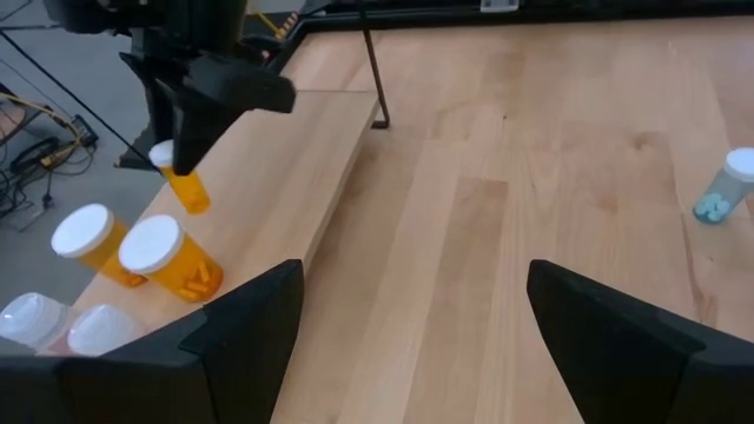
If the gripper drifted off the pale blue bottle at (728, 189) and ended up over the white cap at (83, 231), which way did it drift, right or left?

left

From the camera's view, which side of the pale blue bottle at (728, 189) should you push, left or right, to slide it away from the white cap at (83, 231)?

left

